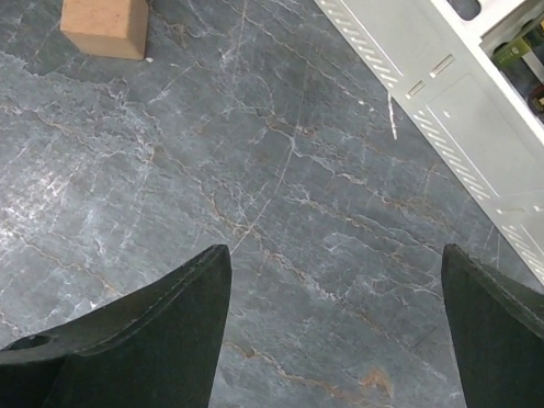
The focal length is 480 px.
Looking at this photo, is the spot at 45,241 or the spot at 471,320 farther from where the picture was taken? The spot at 45,241.
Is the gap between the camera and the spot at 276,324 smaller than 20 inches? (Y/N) Y.
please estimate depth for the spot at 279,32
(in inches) 10.3 inches.
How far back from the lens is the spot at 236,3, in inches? 10.3 inches.
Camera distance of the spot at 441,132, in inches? 9.4 inches.
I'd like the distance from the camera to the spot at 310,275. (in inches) 10.1 inches.
